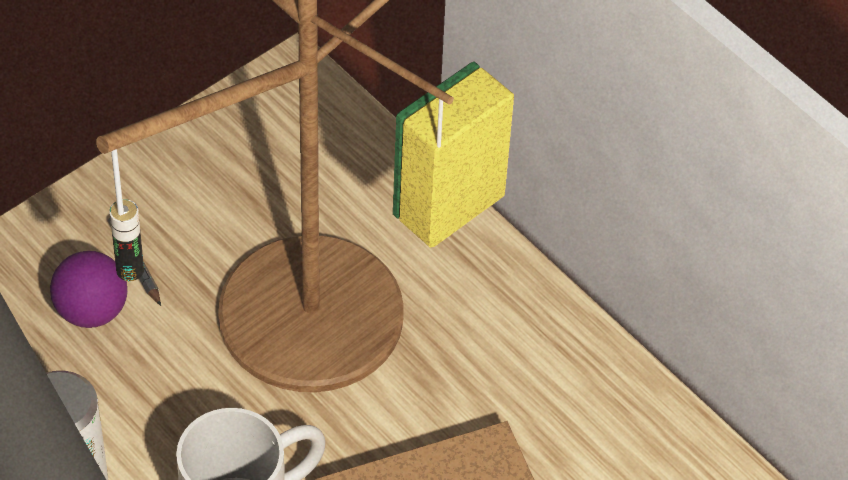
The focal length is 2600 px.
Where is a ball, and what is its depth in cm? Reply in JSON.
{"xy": [88, 289], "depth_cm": 188.7}
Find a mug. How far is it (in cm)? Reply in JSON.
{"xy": [243, 448], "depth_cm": 181.8}
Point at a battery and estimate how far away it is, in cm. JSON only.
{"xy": [127, 241], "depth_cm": 166.4}
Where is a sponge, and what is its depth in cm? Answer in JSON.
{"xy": [461, 159], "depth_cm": 166.6}
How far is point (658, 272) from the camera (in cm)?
221.7
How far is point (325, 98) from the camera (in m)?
2.067
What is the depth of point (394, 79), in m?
3.088
